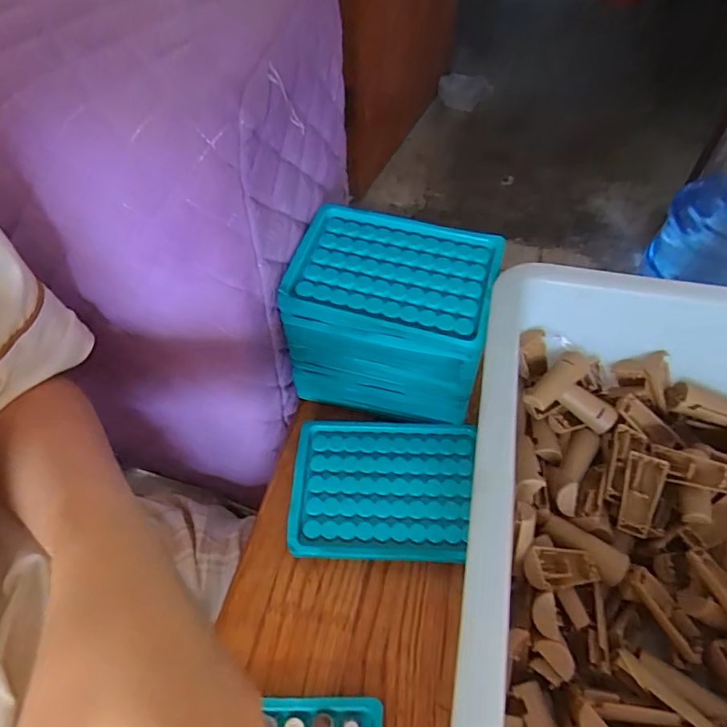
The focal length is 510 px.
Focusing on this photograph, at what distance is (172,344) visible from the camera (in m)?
0.343

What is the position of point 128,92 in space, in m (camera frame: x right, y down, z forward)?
(-0.115, -0.133, 0.253)

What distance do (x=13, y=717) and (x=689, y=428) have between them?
1.371ft

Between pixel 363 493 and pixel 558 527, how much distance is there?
0.411 feet

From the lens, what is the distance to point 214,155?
0.836 ft

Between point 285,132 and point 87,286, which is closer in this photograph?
point 285,132

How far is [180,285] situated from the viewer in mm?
305

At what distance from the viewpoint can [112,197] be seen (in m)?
0.271

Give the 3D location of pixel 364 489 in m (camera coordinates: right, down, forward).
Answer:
(0.001, 0.086, 0.354)

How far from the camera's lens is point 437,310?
0.319m

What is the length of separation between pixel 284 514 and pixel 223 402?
92mm

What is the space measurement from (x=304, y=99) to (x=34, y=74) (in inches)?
5.66

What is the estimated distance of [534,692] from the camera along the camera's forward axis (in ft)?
0.814

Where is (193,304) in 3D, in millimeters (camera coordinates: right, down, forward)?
(-104, -36, 315)

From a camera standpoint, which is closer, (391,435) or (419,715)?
(419,715)

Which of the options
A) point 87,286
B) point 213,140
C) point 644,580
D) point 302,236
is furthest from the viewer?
point 302,236

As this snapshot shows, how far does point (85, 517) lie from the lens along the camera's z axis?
7.89 inches

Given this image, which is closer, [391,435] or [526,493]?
[526,493]

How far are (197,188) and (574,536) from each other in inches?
11.29

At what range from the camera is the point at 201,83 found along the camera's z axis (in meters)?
0.254

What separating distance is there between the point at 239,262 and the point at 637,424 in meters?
0.271

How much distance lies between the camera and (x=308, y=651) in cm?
31.0

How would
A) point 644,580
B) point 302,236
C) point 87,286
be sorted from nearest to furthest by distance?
point 644,580, point 87,286, point 302,236
